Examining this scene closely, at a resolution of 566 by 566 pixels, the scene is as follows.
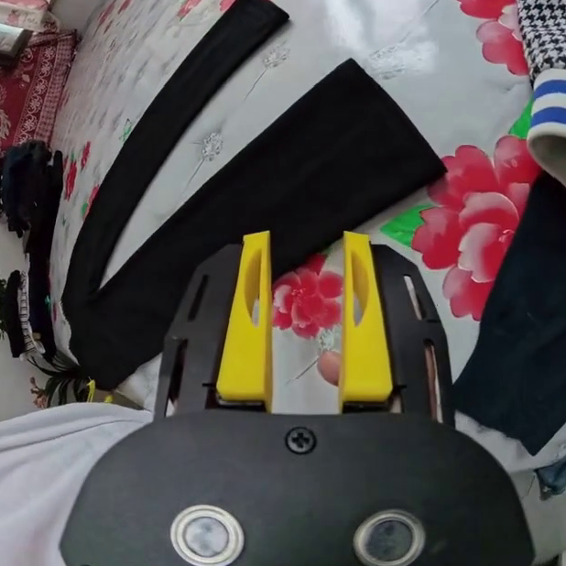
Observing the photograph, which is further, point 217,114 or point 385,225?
point 217,114

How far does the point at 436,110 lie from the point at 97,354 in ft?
2.436

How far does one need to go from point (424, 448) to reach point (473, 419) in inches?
7.28

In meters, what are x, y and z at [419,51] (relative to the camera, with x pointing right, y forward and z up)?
(0.122, 0.146, 0.200)

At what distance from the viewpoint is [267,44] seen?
0.731 feet

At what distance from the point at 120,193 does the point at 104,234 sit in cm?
10.3

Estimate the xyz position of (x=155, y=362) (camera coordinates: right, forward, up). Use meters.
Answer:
(-0.199, 0.373, -0.129)

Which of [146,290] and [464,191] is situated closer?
[464,191]

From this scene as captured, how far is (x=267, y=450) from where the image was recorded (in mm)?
49

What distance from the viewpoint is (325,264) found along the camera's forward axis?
0.221 meters

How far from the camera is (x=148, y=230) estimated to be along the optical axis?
35.7 cm

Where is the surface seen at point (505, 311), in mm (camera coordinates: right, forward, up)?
(158, 144, -27)

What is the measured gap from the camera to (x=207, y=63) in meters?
0.269

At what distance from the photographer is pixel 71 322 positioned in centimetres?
65.3

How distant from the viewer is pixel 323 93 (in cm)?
19.1

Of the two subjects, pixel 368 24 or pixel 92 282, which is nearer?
pixel 368 24

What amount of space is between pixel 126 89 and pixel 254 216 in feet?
1.756

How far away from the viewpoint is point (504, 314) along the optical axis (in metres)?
0.144

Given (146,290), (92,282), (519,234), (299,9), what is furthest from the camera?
(92,282)

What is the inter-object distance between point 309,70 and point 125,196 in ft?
1.200

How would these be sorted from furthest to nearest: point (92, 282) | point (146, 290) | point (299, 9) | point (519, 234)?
point (92, 282) > point (146, 290) > point (299, 9) > point (519, 234)

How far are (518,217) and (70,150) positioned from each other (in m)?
1.220

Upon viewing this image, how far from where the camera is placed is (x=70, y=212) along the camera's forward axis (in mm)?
648
